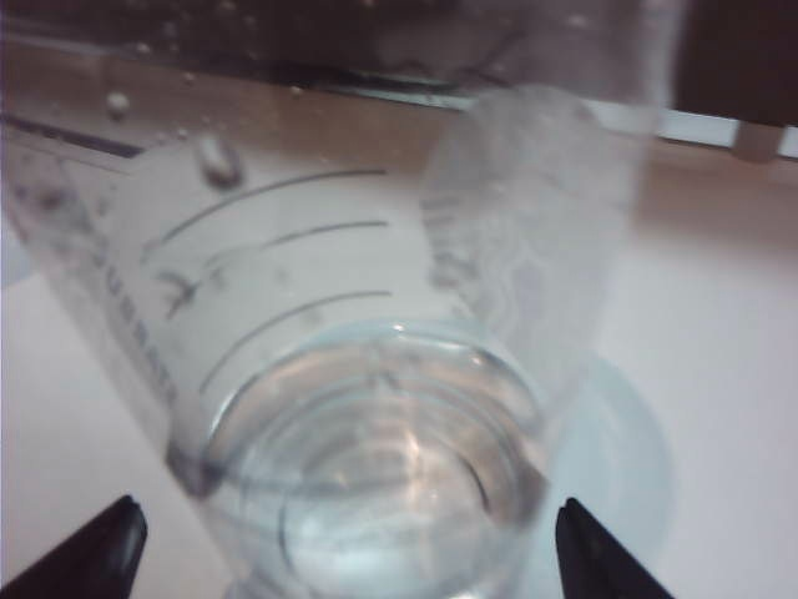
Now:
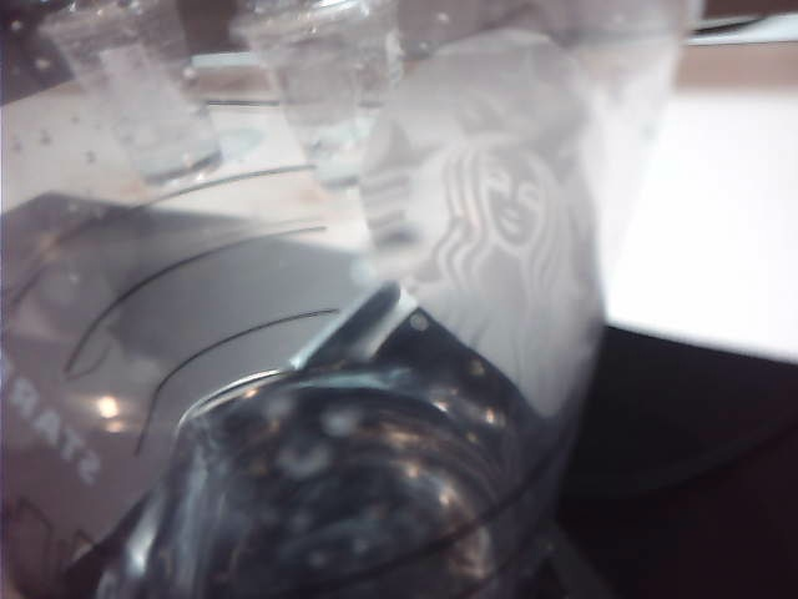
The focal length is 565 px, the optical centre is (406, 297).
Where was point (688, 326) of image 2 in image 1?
out of view
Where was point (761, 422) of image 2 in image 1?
out of view
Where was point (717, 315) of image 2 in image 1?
out of view
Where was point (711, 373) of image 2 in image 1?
out of view
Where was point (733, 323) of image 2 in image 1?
out of view
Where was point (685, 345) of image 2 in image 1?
out of view
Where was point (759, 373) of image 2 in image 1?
out of view
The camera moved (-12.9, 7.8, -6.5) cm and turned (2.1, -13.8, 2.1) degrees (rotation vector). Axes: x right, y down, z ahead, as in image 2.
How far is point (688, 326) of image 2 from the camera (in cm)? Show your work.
In image 1: out of view, so can't triangulate
Depth by eye ~ 20.2 cm
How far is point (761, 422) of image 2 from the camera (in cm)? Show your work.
In image 1: out of view, so can't triangulate
Depth by eye ~ 15.9 cm
